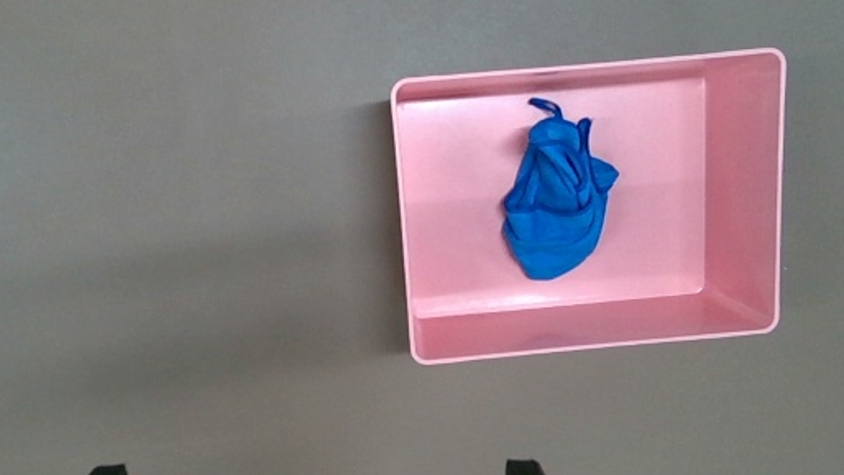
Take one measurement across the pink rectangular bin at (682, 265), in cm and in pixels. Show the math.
Actual size ~ 33.3 cm
Edge pixels: (402, 222), (778, 191)
Size in pixels = sqrt((778 - 402)**2 + (222 - 191)**2) = 377 px
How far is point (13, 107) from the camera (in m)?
0.605
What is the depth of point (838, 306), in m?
0.650
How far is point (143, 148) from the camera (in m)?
0.613
